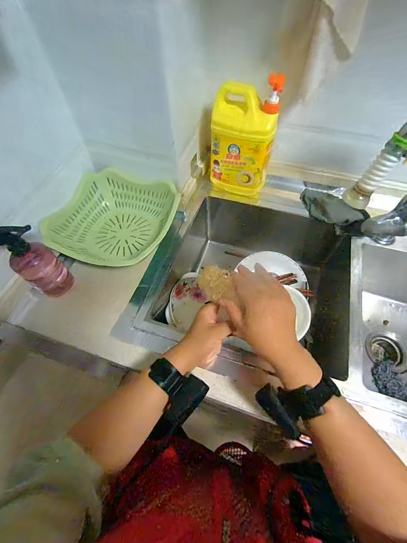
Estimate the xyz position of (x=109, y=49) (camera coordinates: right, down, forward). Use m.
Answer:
(-0.192, -0.453, 0.504)

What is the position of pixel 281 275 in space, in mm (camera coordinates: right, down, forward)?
(209, 10, 658)

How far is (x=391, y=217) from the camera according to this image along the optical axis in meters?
0.536

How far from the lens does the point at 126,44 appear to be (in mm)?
510

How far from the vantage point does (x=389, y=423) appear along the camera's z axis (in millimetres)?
396

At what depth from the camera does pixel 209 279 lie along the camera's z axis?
0.399 m

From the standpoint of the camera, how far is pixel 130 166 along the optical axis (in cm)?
64.9

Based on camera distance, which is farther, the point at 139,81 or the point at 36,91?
the point at 139,81

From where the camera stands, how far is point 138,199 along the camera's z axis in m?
0.629

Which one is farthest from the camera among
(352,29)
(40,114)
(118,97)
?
(118,97)

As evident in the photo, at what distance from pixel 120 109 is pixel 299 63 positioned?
1.293ft

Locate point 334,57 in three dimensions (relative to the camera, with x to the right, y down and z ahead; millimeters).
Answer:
(237, -386, 444)

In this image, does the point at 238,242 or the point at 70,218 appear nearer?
the point at 70,218

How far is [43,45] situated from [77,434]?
63.9 centimetres

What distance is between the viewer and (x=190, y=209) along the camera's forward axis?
25.83 inches

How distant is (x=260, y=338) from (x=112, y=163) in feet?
1.816

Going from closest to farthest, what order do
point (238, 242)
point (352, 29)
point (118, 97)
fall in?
point (352, 29) → point (118, 97) → point (238, 242)

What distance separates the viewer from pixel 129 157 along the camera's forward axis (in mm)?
639

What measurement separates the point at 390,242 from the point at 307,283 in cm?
21.3

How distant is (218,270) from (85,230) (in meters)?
0.366

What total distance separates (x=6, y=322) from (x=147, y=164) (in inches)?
19.22

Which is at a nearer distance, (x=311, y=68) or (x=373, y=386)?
(x=311, y=68)

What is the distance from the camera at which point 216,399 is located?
42.0 centimetres
